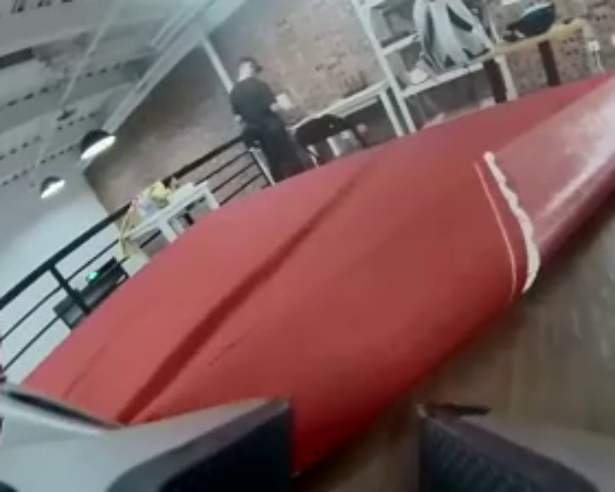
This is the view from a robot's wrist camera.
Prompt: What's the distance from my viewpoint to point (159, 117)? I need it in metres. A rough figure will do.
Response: Approximately 5.07 m

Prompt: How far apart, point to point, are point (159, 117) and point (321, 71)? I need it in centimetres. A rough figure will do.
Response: Approximately 302 cm

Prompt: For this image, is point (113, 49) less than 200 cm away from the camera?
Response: No

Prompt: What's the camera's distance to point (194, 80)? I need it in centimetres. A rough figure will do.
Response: Approximately 434 cm

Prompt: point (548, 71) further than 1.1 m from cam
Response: Yes

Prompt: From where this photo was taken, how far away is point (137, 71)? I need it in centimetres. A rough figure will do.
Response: Approximately 469 cm

